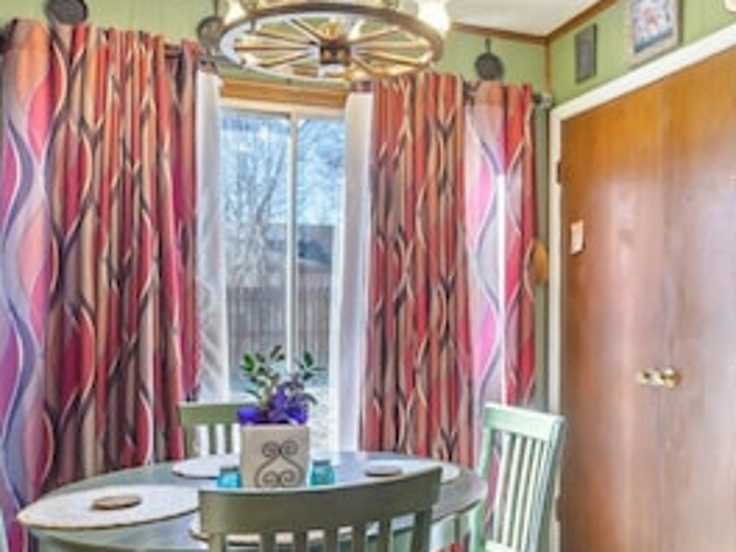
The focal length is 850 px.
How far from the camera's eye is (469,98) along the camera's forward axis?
3741mm

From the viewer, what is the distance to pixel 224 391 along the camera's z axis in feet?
11.3

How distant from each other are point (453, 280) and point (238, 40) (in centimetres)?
151

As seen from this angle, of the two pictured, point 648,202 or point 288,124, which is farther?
point 288,124

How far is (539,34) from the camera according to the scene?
396 cm

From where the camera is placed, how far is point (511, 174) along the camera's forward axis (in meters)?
3.74

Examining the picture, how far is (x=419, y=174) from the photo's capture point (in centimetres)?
360

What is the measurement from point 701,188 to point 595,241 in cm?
72

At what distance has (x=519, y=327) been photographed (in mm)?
3704

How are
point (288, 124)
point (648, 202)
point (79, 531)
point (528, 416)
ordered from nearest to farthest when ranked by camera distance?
point (79, 531) < point (528, 416) < point (648, 202) < point (288, 124)

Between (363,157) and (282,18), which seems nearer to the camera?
(282,18)

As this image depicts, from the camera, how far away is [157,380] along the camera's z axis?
3256 millimetres

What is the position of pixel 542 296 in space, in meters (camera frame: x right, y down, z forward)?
(0.81, 0.10, 3.86)

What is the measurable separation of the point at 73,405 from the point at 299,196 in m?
1.21

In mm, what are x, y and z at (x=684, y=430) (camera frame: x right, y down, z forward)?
(1135, 551, 2874)

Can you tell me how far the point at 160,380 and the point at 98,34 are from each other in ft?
4.10

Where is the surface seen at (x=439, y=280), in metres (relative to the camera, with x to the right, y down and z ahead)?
(0.31, 0.03, 3.58)

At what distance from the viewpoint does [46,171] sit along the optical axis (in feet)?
10.8

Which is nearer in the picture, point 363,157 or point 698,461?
point 698,461

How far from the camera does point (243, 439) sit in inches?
79.0

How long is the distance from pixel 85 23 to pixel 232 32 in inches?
53.2

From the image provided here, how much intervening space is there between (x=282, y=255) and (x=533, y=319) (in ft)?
3.70

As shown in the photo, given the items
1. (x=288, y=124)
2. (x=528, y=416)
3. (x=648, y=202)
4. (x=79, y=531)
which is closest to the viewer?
(x=79, y=531)
